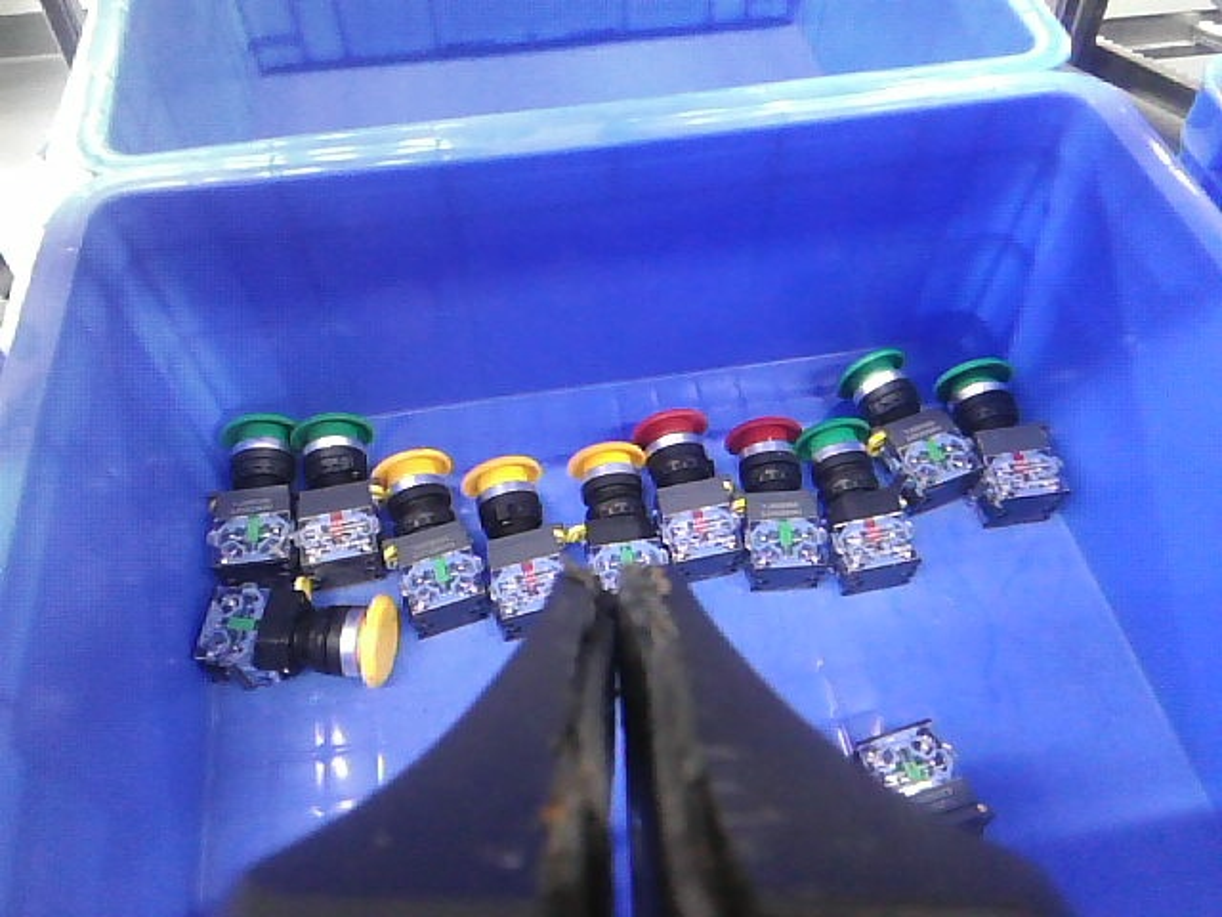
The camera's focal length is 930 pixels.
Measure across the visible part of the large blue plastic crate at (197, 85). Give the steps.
Real size ≈ 33.5 cm
Opposite edges: (86, 85), (879, 85)
Size in pixels = 879 - 86 = 793 px
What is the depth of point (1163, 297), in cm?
36.2
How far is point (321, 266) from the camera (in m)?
0.397
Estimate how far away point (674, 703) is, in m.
0.079
